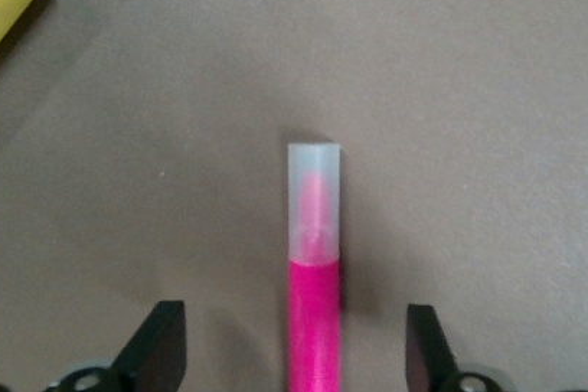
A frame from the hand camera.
Query: Where in the image do you see a pink marker, and how far from the camera (in cm)? Return JSON.
Result: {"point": [313, 349], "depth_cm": 16.3}
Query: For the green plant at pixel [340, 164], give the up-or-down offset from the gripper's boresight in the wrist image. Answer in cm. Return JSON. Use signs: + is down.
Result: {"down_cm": null}
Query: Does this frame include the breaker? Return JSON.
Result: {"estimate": false}
